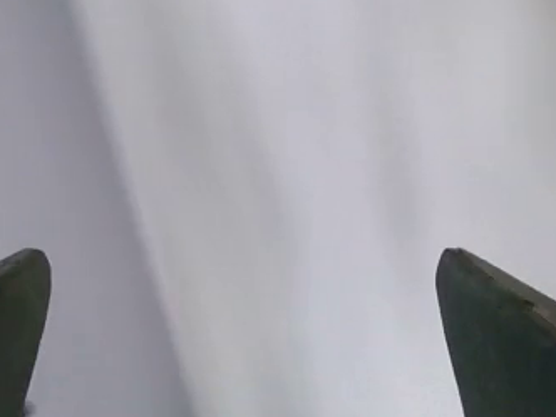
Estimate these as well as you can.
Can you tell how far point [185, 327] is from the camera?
73 centimetres
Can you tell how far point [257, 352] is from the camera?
54 centimetres
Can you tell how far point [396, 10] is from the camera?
26 centimetres
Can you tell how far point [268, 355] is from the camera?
52 centimetres
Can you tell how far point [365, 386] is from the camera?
39 centimetres
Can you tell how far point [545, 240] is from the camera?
23 centimetres
